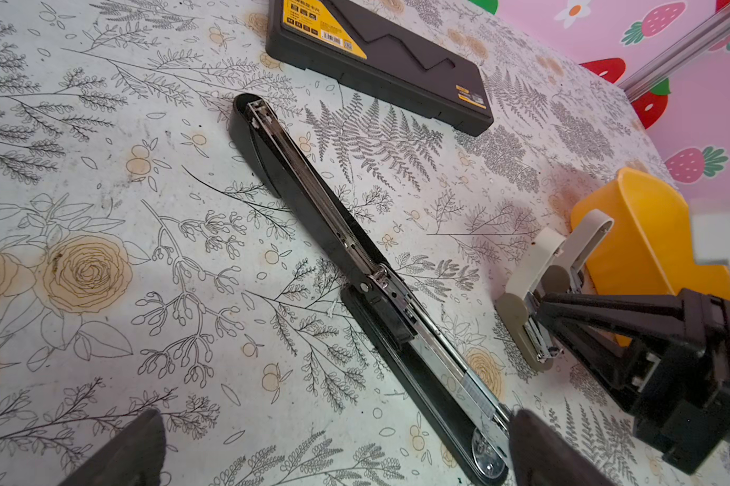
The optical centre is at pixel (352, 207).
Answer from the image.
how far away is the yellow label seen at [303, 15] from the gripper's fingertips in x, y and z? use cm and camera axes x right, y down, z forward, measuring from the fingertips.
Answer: [-3.1, -22.1, 21.1]
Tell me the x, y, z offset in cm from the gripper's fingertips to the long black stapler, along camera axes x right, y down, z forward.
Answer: [7.5, 5.4, 12.3]
